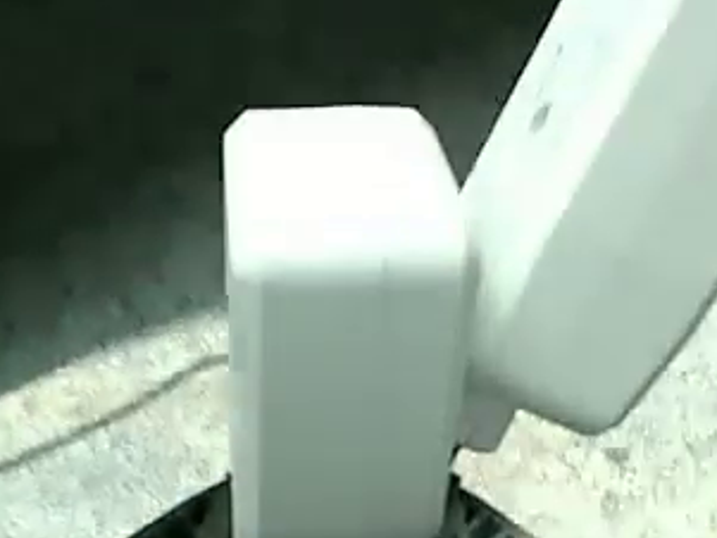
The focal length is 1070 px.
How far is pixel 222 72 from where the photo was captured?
326 mm

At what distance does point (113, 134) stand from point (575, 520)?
178 millimetres

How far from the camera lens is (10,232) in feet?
1.091

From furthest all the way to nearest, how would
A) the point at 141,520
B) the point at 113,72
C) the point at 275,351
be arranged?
1. the point at 113,72
2. the point at 141,520
3. the point at 275,351

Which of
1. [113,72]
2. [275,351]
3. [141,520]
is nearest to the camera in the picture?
[275,351]

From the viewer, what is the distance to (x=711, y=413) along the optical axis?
0.879 ft

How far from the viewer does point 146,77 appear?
33.3cm

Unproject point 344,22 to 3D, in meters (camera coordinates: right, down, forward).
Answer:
(-0.004, -0.071, 0.320)

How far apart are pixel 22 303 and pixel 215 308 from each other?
0.063 metres

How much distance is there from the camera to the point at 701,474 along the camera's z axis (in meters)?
0.265

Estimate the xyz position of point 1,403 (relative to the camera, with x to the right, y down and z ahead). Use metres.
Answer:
(-0.108, 0.040, 0.319)

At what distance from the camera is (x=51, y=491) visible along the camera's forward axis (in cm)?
30.7

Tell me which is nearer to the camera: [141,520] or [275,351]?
[275,351]

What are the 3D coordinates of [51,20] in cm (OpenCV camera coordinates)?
(-9.7, -7.8, 34.8)

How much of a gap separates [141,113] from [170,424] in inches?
3.80

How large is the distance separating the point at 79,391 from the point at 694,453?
172 millimetres

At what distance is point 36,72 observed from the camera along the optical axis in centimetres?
34.4

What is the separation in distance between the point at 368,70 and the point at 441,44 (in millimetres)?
22

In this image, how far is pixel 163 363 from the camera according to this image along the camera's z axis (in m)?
0.308

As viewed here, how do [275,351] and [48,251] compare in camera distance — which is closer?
[275,351]

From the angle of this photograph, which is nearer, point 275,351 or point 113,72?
point 275,351

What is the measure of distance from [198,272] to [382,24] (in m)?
0.088

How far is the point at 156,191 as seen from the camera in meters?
0.323
